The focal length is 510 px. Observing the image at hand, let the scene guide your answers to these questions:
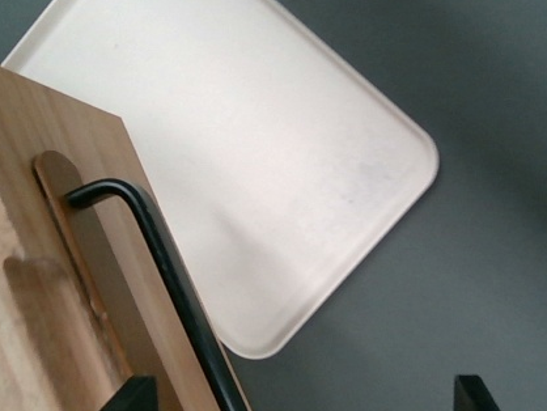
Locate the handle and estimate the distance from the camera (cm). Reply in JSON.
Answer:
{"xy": [189, 317], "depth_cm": 19.6}

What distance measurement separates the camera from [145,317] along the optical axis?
8.34 inches

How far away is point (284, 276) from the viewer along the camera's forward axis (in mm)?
483

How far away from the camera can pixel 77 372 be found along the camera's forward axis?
0.172 m

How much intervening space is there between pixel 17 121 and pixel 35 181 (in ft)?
0.085

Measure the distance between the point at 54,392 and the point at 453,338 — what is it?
0.380m

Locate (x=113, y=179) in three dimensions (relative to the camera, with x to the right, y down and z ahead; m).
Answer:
(-0.063, -0.010, 0.207)

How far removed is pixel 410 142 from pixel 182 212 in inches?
8.96

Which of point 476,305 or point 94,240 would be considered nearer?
point 94,240

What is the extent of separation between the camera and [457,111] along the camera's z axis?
1.476ft

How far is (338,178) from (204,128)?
0.137 m

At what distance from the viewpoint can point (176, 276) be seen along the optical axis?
0.199m

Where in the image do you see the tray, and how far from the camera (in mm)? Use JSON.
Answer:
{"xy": [247, 134], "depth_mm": 488}

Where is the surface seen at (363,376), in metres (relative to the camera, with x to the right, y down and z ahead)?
(0.086, 0.163, 0.471)

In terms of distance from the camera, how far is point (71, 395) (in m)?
0.166

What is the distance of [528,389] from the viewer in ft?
1.445

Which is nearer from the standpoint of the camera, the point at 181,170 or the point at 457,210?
the point at 457,210

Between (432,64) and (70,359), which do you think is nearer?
(70,359)

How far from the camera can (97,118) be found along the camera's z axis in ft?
0.894
